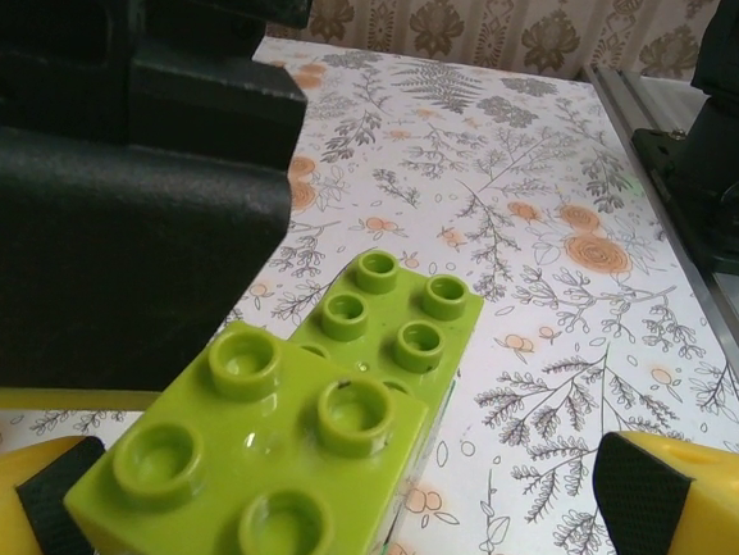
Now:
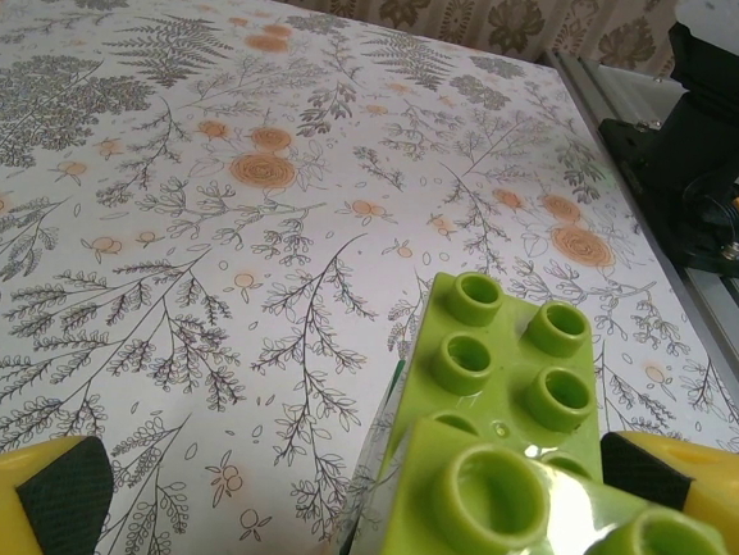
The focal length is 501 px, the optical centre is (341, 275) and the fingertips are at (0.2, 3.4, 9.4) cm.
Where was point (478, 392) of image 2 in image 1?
[354, 340]
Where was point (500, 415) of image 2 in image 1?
[367, 357]
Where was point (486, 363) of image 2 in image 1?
[358, 314]
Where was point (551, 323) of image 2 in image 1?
[433, 294]
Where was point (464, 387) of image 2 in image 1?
[339, 334]
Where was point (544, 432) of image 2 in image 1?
[402, 372]
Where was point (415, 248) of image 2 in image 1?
[422, 259]
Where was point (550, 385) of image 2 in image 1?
[412, 339]
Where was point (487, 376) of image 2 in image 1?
[358, 324]
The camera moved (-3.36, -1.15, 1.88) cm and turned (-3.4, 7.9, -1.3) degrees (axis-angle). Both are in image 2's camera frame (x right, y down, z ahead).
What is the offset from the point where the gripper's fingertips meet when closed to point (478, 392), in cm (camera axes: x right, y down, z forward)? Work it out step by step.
Same point in image 1: (354, 340)
Lens distortion: small
Without the rotation = (354, 340) rotated by (3.4, -7.9, 1.3) degrees = (284, 310)
Parallax in x = 284 - 478 = -194 px
Pixels from centre = 284 - 341 = -57 px
Depth = (focal length · move right - pixels from centre · move ahead) / parallax = (501 · (-3.36) - (-57) · 1.88) / (-194) = (-1683.36 - (-107.16)) / (-194) = -1576.2 / (-194) = 8.1 cm
Right of the camera = (x - centre x) · depth / focal length = (478 - 341) · 8.1 / 501 = 2.2 cm
Down from the camera = (y - centre y) · depth / focal length = (392 - 275) · 8.1 / 501 = 1.9 cm
From the fingertips = (right, down, depth) - fingertips = (2.2, 1.9, 8.1) - (0.2, 3.4, 9.4) = (2.0, -1.5, -1.3) cm
Is that point where the fingertips would close? no
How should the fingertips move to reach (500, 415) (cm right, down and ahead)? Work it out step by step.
Same point in image 1: (367, 357)
Lens distortion: small
Without the rotation = (367, 357) rotated by (3.4, -7.9, 1.3) degrees = (296, 327)
Parallax in x = 296 - 500 = -204 px
Pixels from centre = 296 - 341 = -45 px
Depth = (focal length · move right - pixels from centre · move ahead) / parallax = (501 · (-3.36) - (-45) · 1.88) / (-204) = (-1683.36 - (-84.6)) / (-204) = -1598.76 / (-204) = 7.8 cm
Right of the camera = (x - centre x) · depth / focal length = (500 - 341) · 7.8 / 501 = 2.5 cm
Down from the camera = (y - centre y) · depth / focal length = (415 - 275) · 7.8 / 501 = 2.2 cm
From the fingertips = (right, down, depth) - fingertips = (2.5, 2.2, 7.8) - (0.2, 3.4, 9.4) = (2.3, -1.2, -1.6) cm
Is that point where the fingertips would close? maybe
